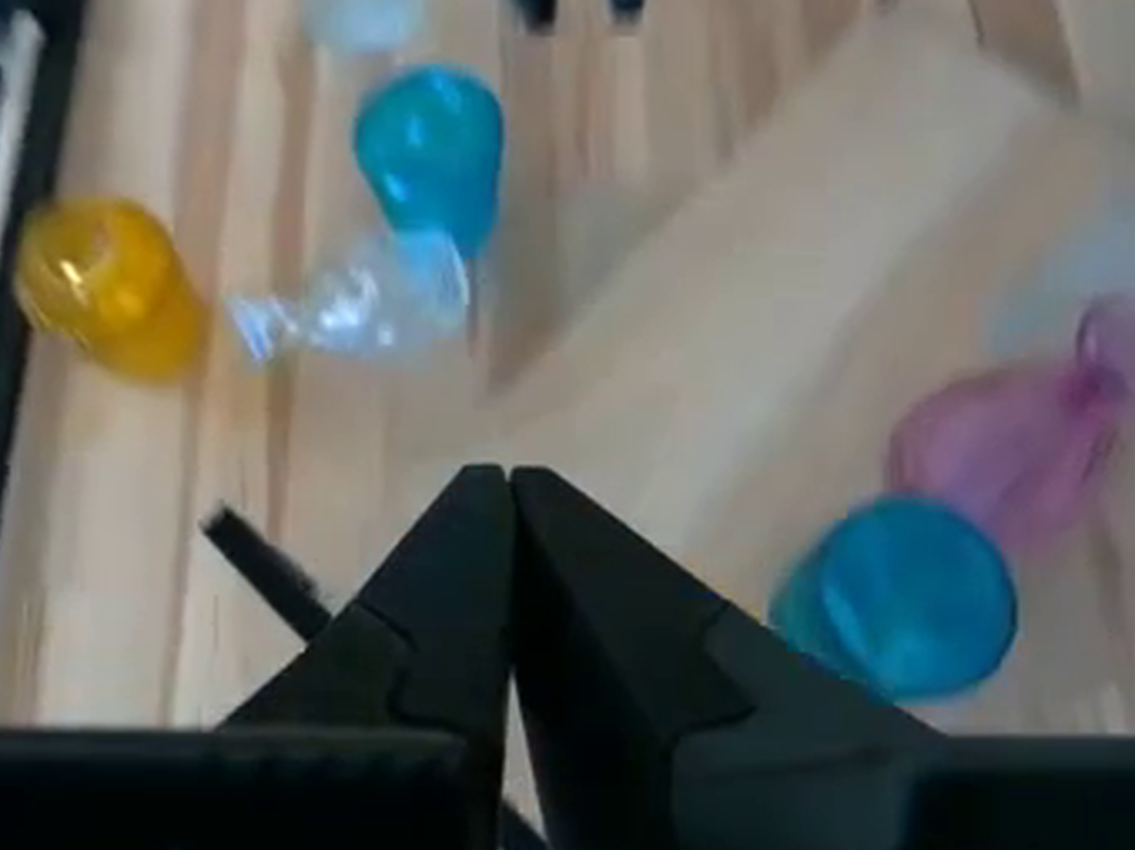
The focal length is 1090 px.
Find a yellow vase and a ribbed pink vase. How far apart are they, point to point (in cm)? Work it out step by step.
Yellow vase: at (102, 286), depth: about 47.1 cm
Ribbed pink vase: at (1002, 446), depth: about 37.2 cm
Offset in the image plane: about 34.4 cm
Depth offset = 47.1 - 37.2 = 9.9 cm
Straight-line distance = sqrt(offset in the image plane^2 + depth offset^2) = sqrt(34.4^2 + 9.9^2) = 35.8 cm
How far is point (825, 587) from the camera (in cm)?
35.2
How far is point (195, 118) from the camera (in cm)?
60.9
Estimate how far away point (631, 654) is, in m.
0.067
